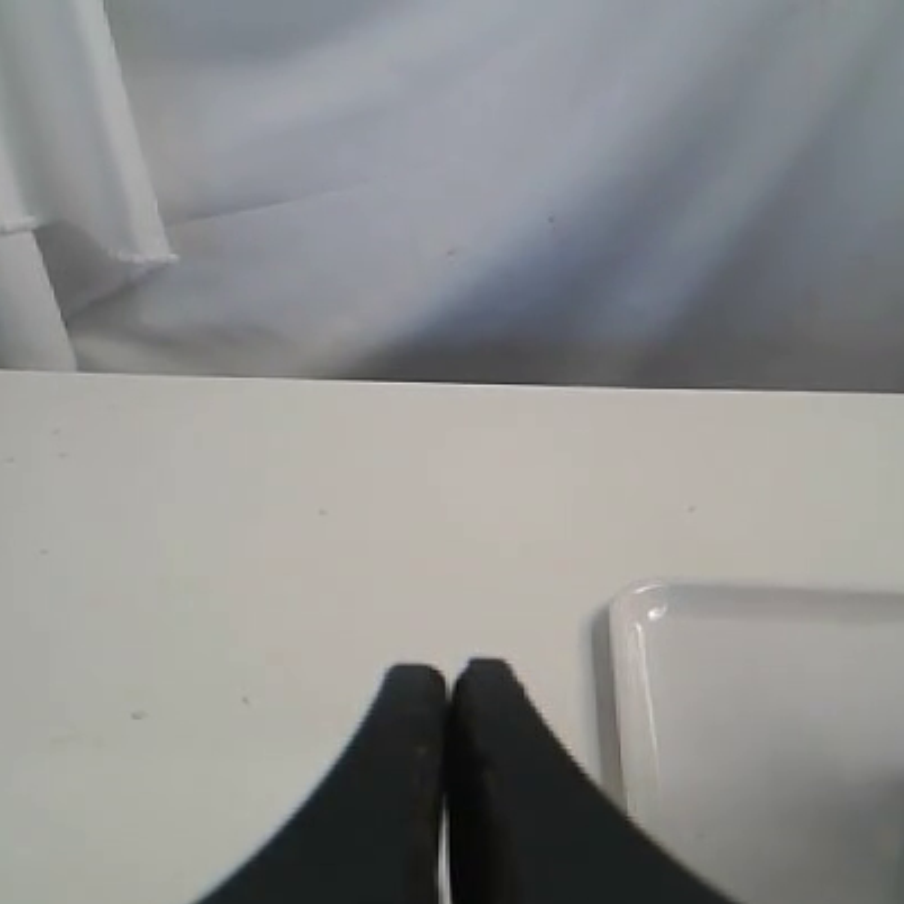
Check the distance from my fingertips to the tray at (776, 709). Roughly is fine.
35 centimetres.
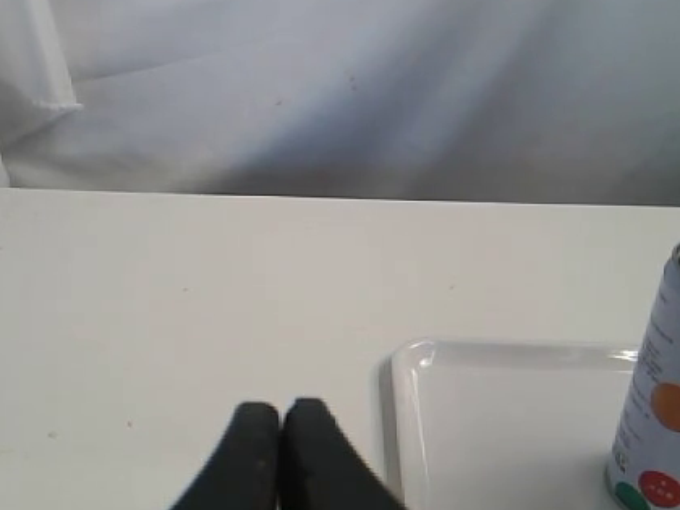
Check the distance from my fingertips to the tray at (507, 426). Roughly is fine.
35 centimetres.
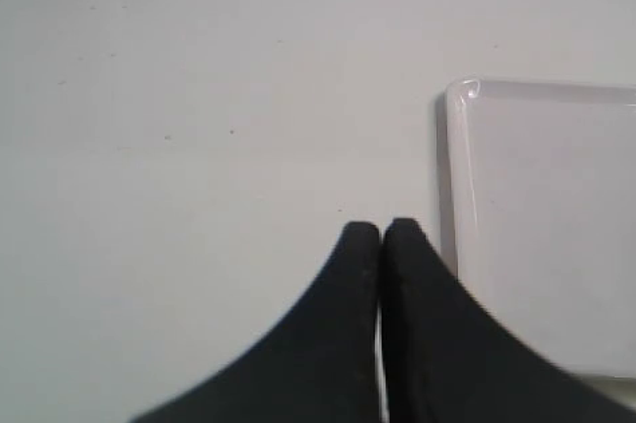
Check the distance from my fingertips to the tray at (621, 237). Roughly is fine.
30 centimetres.
